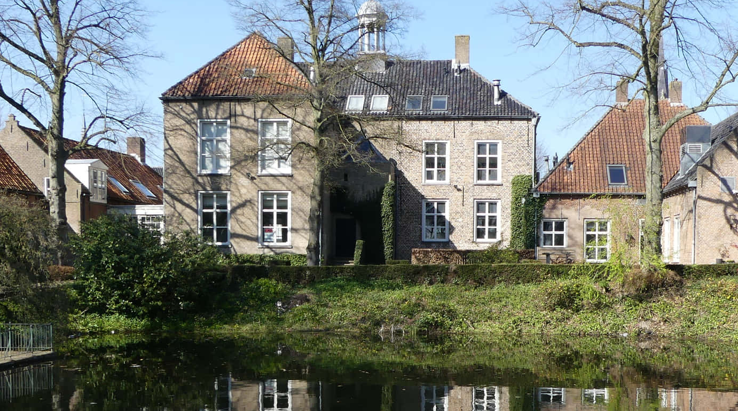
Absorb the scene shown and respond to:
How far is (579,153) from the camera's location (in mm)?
33049

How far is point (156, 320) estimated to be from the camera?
2220 cm

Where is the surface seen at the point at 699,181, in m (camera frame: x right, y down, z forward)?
(12.07, -0.88, 28.64)

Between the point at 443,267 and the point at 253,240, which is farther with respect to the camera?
the point at 253,240

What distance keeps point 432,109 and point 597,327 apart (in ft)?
50.4

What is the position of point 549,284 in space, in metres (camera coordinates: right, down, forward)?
(5.18, 2.26, 22.47)

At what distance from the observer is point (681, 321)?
20865 mm

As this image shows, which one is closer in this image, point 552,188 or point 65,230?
point 65,230

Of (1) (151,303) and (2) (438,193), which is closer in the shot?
(1) (151,303)

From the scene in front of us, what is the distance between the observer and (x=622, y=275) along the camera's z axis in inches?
882

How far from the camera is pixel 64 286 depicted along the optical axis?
20895mm

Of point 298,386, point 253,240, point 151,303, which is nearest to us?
point 298,386

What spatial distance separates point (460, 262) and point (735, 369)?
14220mm

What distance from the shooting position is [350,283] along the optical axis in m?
24.3

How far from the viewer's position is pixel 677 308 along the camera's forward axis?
70.8ft

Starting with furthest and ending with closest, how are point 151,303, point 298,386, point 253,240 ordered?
point 253,240 → point 151,303 → point 298,386

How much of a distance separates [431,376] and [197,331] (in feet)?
33.4

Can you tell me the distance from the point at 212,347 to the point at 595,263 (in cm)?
1245

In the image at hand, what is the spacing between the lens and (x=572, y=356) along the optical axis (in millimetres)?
16499

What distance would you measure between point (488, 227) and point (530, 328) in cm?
1225

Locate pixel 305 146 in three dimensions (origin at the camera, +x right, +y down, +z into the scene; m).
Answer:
(-2.16, -2.01, 26.86)

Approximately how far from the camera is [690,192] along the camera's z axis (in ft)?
96.4

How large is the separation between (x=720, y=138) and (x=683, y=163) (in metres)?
3.02
